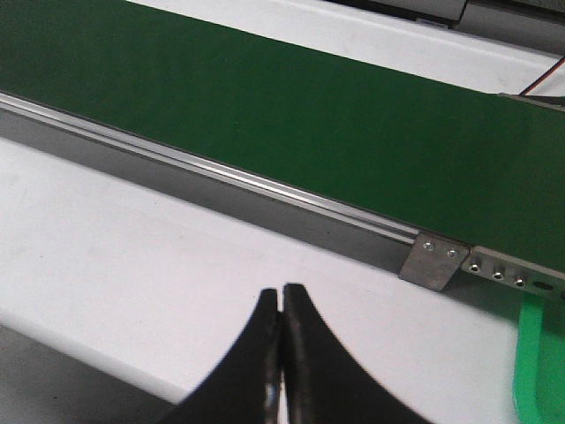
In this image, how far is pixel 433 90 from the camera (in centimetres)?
35.8

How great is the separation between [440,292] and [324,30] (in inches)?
13.07

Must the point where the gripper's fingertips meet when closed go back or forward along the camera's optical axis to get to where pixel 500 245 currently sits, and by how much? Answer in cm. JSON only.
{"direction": "forward", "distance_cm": 16.4}

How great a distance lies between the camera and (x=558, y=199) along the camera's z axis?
300 millimetres

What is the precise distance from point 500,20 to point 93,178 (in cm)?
46.3

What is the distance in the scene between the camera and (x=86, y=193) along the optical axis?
0.382 m

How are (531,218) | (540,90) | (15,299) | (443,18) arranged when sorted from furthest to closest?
(443,18), (540,90), (15,299), (531,218)

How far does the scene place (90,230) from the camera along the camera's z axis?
361 mm

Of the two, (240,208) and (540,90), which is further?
(540,90)

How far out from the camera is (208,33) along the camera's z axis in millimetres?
397

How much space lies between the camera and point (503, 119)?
341 millimetres

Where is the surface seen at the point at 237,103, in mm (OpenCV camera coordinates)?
(-34, -79, 349)

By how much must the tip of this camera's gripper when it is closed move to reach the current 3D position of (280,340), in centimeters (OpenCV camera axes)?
(-0.3, -0.4, -2.8)

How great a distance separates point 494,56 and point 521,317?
31.7 centimetres

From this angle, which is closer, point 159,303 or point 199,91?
point 159,303

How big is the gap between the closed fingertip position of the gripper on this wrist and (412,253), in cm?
21.1

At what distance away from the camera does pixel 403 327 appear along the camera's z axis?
32.1cm

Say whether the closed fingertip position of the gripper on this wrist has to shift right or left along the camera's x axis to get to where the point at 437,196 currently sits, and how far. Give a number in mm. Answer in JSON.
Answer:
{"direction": "right", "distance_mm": 106}

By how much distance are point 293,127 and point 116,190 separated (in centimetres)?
16.8

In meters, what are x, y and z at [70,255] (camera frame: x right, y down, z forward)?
(-0.166, 0.043, 0.347)

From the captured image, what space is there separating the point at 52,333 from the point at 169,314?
0.270 feet

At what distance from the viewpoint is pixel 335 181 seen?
1.010ft

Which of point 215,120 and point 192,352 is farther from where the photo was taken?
point 215,120

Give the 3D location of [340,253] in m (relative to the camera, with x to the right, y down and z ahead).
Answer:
(0.049, 0.042, 0.353)

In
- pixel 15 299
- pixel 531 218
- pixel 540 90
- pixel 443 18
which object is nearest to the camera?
pixel 531 218

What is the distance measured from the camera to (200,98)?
352 mm

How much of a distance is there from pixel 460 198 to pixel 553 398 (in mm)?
148
